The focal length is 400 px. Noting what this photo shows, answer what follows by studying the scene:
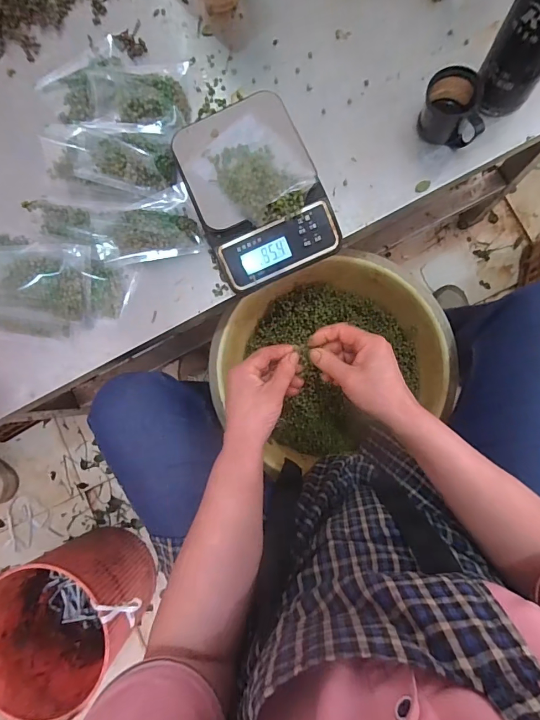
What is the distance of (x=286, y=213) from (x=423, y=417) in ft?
0.896

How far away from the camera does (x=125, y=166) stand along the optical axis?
0.512 m

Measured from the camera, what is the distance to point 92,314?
0.522 metres

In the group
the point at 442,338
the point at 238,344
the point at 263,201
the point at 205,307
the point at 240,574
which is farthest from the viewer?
the point at 238,344

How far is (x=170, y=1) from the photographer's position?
0.577 metres

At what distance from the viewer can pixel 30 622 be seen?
33.72 inches

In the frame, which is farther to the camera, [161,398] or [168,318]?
[168,318]

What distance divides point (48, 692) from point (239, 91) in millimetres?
1094

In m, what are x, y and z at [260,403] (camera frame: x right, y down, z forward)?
(-0.010, 0.046, 0.419)

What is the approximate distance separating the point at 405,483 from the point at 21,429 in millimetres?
928

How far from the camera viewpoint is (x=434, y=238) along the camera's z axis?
96.1 centimetres

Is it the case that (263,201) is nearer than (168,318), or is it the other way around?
(263,201)

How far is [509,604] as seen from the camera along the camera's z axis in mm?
269

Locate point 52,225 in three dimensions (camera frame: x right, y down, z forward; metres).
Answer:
(-0.291, -0.180, 0.534)

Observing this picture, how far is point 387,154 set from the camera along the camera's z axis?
0.516 meters

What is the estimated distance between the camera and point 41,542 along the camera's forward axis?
0.970 metres

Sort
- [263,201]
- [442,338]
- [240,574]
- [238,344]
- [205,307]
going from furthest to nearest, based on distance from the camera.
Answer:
1. [238,344]
2. [442,338]
3. [205,307]
4. [263,201]
5. [240,574]

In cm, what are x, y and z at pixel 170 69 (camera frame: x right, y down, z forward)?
(-13.9, -40.7, 55.8)

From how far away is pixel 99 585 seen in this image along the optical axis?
71.8cm

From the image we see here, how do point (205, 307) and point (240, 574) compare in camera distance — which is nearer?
point (240, 574)

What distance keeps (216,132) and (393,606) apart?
1.696ft

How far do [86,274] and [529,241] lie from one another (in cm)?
97.1

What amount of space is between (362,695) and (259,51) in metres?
0.706
